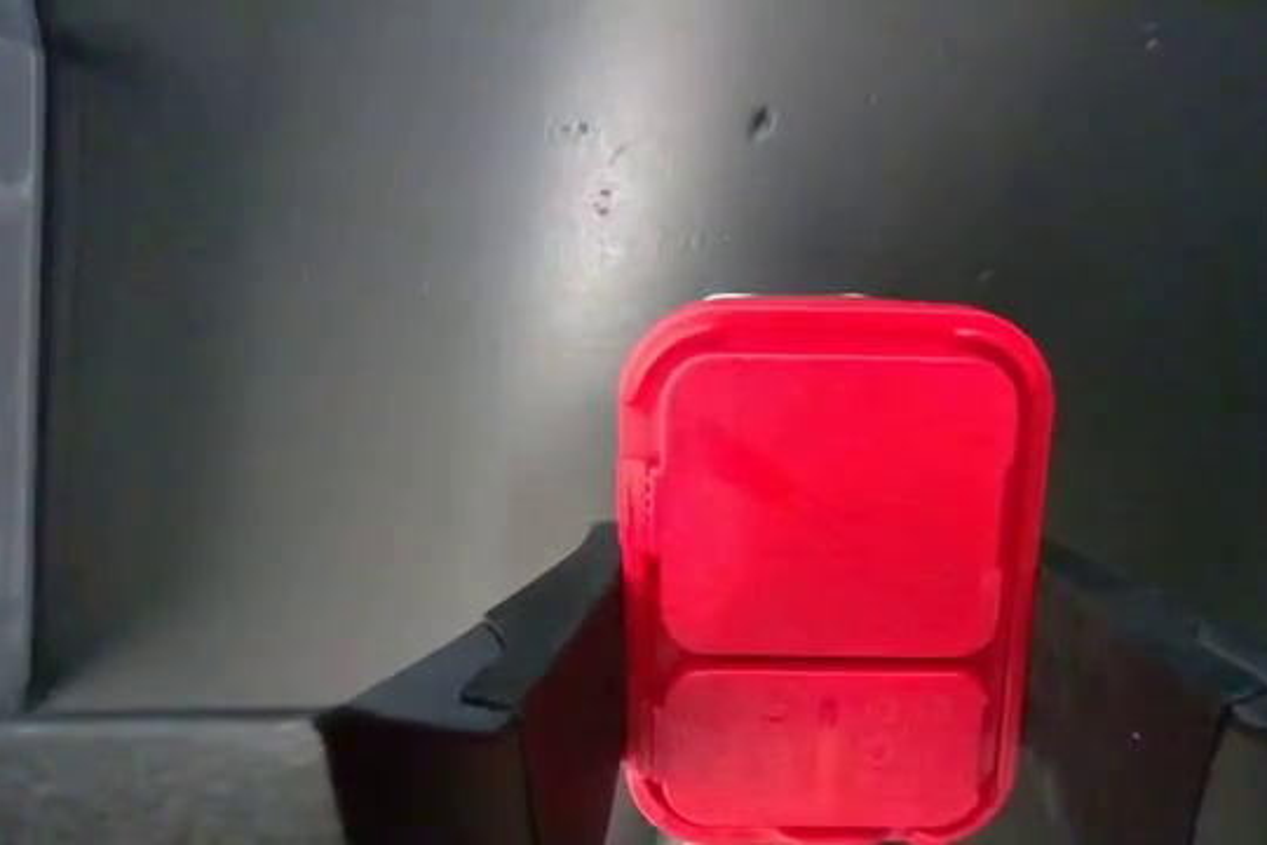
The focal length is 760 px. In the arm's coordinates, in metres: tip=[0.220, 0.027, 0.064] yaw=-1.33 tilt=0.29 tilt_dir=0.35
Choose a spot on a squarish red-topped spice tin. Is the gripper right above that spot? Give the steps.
Squarish red-topped spice tin: pixel (831, 503)
Spot straight below the gripper: (809, 562)
Gap right in the picture ≈ 0.001 m
Gap up in the picture ≈ 0.013 m
Picture right, in the arm's axes = (cos(yaw), sin(yaw)) = (cos(-1.33), sin(-1.33)) = (0.238, -0.971)
Picture up, in the arm's axes = (-sin(yaw), cos(yaw)) = (0.971, 0.238)
Move = gap right × picture right + gap up × picture up = 0.001 × (0.238, -0.971) + 0.013 × (0.971, 0.238) = (0.013, 0.002) m
Target = tip + move = (0.220, 0.027) + (0.013, 0.002) = (0.233, 0.029) m
Length of the move = √(0.013² + 0.002²) = 0.013 m
Lined up (within 0.02 m)? 0.013 < 0.02, so yes
